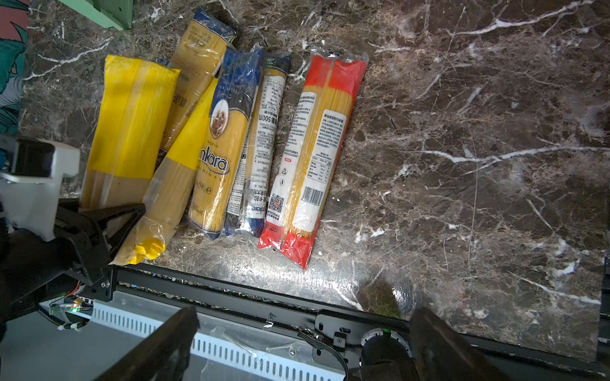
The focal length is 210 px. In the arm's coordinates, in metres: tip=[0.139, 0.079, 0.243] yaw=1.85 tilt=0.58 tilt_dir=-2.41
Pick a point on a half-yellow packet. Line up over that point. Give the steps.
Half-yellow packet: at (132, 121)
Going straight down, the gripper lands at: (342, 240)
Offset right in the picture ≈ -0.264 m
Offset up in the picture ≈ 0.154 m
Picture right, in the arm's axes = (cos(yaw), sin(yaw)) = (cos(1.85), sin(1.85)) = (-0.276, 0.961)
Picture up, in the arm's axes = (-sin(yaw), cos(yaw)) = (-0.961, -0.276)
Move = offset right × picture right + offset up × picture up = -0.264 × (-0.276, 0.961) + 0.154 × (-0.961, -0.276) = (-0.075, -0.296) m
New position = tip + move = (0.139, 0.079) + (-0.075, -0.296) = (0.064, -0.217) m
Distance to move = √((-0.075)² + (-0.296)²) = 0.305 m
Already lined up (within 0.02 m)? 0.305 ≥ 0.02, so no
